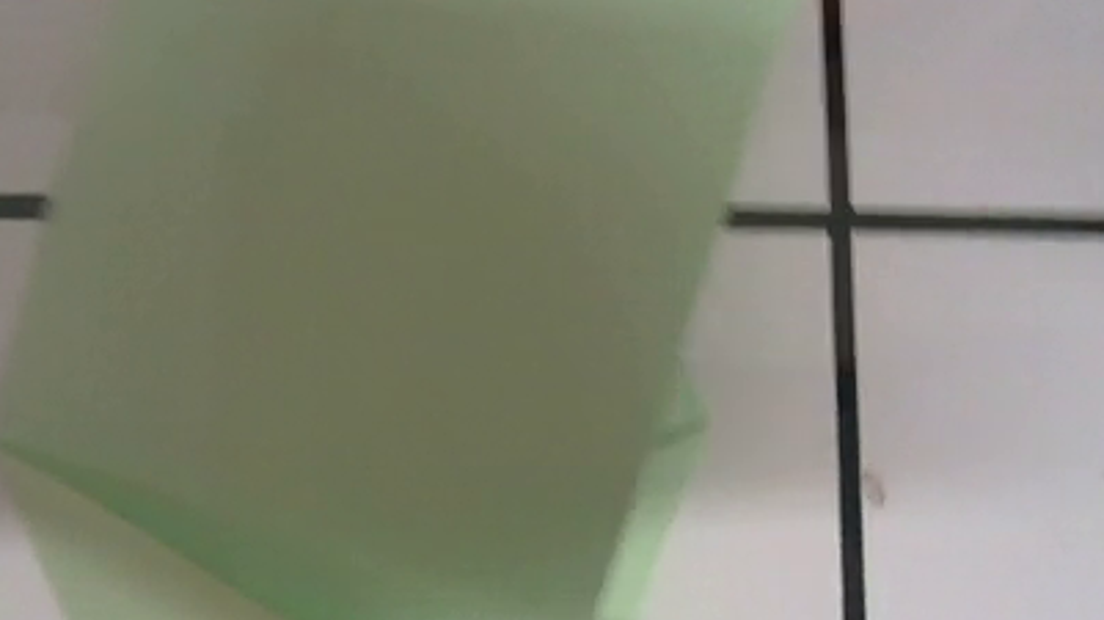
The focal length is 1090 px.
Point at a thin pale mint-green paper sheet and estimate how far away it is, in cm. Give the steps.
Pixel: (403, 163)
Edge pixels: (5, 391), (664, 520)
Size in the image = sqrt((664 - 5)^2 + (520 - 391)^2) = 672 px
Physical size: about 10.2 cm
Distance = focal length * physical size / size in the image = 1090 * 10.2 / 672 = 16.5 cm
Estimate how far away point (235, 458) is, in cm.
16.5
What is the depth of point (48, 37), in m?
0.168
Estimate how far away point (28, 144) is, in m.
0.166
